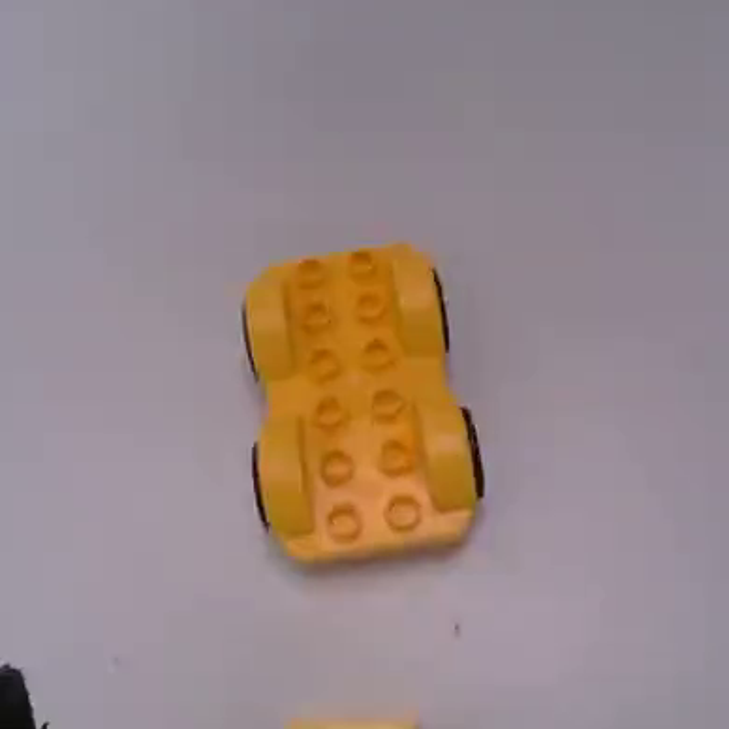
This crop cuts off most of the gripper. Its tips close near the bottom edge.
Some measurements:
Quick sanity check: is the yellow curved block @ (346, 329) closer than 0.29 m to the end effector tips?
yes
